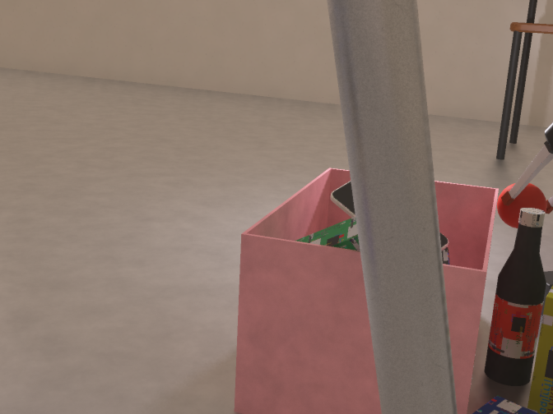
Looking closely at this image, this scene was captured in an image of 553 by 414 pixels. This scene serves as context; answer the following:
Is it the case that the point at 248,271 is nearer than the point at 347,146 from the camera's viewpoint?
No

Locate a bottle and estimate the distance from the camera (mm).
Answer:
[518, 305], 889 mm

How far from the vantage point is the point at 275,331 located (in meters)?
0.785

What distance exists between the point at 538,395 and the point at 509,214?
31.0 cm

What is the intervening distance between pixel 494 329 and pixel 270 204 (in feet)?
2.817

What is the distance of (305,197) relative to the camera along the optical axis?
0.988 m

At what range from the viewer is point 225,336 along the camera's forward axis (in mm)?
1016

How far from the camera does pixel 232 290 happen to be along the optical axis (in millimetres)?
1182

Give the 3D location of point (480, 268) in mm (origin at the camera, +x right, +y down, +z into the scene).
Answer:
(312, 94, 1073)

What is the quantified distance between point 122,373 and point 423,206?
24.89 inches

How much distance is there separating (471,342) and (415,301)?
362 mm

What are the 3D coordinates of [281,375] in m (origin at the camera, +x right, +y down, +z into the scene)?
(0.006, 0.191, 0.796)

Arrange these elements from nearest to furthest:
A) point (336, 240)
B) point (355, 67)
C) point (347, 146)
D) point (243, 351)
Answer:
point (355, 67) → point (347, 146) → point (336, 240) → point (243, 351)

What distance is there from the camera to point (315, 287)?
75.6cm

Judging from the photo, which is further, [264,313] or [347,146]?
[264,313]

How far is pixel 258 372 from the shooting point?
2.640ft

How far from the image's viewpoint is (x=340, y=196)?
3.125 feet

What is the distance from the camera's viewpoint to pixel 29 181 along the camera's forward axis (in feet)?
5.930
